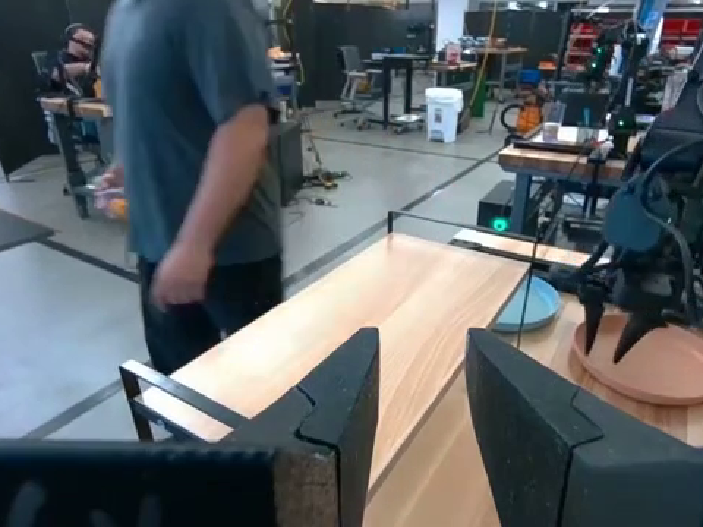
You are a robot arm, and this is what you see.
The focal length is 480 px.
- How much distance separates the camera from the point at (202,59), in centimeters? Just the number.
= 82.3
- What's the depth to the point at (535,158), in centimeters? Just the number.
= 169.3
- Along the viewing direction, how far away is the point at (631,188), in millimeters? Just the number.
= 457
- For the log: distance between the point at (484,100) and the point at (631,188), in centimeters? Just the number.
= 598.4
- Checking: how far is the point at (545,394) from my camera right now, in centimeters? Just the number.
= 7.0
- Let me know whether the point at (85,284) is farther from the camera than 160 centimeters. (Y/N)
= Y
